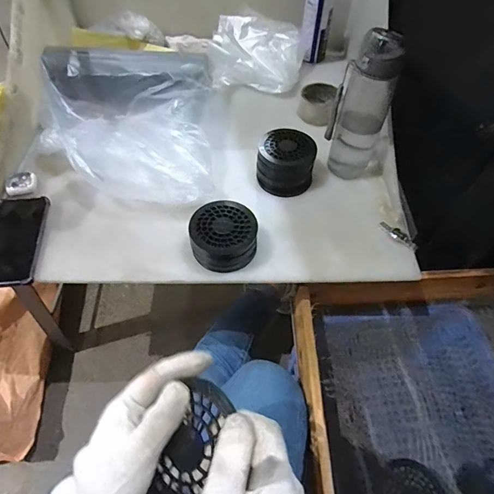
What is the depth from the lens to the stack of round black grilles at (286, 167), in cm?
65.0
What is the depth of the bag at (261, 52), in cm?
83.4
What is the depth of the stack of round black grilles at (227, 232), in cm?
55.6
